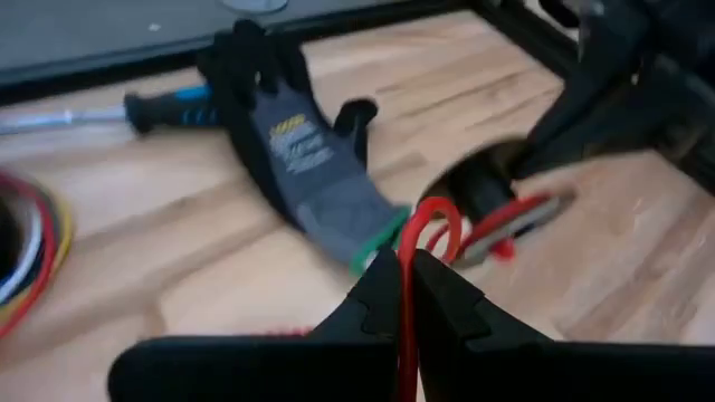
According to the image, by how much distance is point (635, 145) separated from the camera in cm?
18.0

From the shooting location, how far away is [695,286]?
32.1 centimetres

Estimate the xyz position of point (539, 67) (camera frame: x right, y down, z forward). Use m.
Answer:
(0.246, -0.190, 0.496)

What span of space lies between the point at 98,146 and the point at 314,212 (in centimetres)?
17.7

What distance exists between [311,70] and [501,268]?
0.273 m

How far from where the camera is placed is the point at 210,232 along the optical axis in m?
0.255

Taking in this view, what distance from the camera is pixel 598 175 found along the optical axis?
38.4 centimetres

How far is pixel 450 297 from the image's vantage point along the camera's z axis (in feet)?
0.237

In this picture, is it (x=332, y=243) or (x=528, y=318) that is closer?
(x=332, y=243)

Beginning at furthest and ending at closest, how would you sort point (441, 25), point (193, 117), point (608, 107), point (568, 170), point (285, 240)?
point (441, 25) → point (568, 170) → point (193, 117) → point (285, 240) → point (608, 107)

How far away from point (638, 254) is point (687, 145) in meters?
0.216

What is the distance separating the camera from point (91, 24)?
34.8 cm

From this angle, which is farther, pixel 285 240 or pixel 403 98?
pixel 403 98

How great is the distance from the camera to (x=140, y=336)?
20.9 centimetres

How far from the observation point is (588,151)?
175 mm

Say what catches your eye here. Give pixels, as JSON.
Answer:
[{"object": "red cord", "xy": [404, 251]}]

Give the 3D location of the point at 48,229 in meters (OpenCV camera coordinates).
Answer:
(-0.192, 0.015, 0.220)

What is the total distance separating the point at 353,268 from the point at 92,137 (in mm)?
229
